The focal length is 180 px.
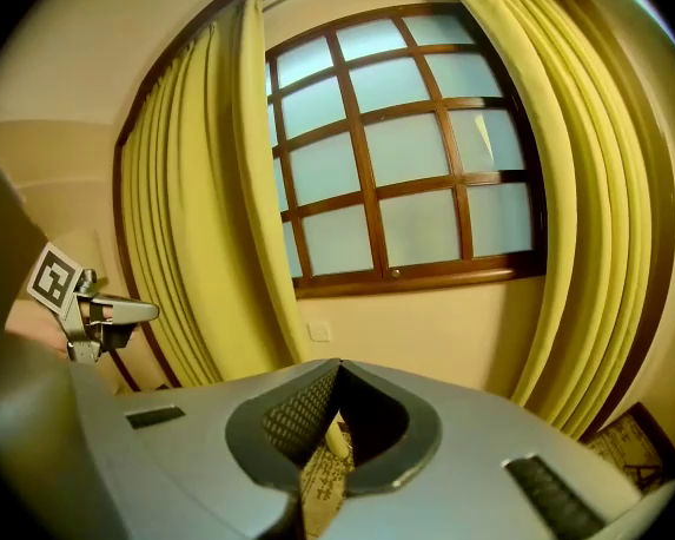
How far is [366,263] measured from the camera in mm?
596

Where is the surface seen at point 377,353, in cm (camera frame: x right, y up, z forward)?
(15.7, -32.8, 65.4)

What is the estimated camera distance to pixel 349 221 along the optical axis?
0.578m

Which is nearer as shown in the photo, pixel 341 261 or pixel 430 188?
pixel 430 188

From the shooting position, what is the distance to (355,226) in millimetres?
578

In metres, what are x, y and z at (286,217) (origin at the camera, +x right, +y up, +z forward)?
(-0.192, 0.199, 0.645)

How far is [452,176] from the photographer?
44.0 cm

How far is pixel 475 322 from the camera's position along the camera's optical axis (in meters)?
0.508

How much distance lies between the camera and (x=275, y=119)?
56.2cm

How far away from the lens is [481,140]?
1.251 feet

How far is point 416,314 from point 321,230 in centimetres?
44.2

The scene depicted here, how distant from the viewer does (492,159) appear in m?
0.385

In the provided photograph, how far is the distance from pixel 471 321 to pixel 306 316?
0.619 meters

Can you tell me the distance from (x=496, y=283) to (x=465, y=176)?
35.2 cm

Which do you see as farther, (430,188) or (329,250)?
(329,250)

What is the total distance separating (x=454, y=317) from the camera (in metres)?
0.530

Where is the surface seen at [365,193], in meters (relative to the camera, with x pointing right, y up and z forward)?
(0.090, 0.242, 0.535)

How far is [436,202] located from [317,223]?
0.398m

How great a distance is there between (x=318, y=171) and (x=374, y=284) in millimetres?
435

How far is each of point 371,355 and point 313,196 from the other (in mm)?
644
